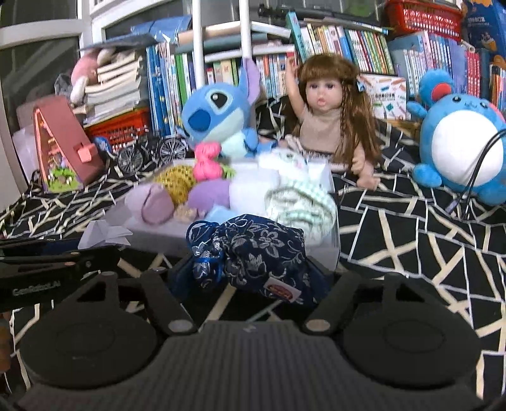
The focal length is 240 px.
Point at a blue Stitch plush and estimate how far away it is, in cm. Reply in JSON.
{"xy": [217, 112], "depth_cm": 38.3}
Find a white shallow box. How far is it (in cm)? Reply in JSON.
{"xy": [166, 239], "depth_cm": 24.1}
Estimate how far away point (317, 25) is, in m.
0.409
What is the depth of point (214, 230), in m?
0.139
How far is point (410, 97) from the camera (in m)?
0.391
